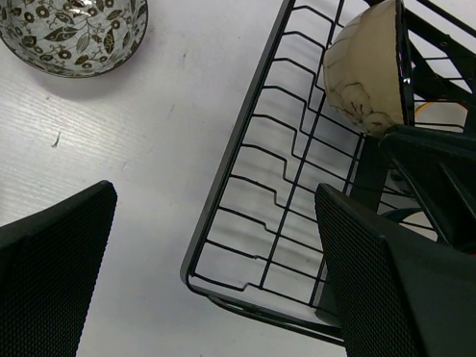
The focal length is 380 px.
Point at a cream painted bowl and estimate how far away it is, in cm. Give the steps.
Pixel: (367, 63)
Opposite edges: (362, 14), (373, 135)
Apparent size = √((373 − 362)² + (135 − 14)²) = 121 px
Physical size ≈ 8.8 cm
Depth = focal length × physical size / apparent size = 380 × 8.8 / 121 = 27.6 cm
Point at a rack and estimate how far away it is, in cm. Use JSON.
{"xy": [254, 258], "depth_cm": 38.2}
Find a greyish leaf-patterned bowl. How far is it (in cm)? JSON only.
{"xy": [68, 7], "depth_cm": 33.8}
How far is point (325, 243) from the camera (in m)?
0.137
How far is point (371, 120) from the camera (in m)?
0.273
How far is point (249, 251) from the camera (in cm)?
38.3
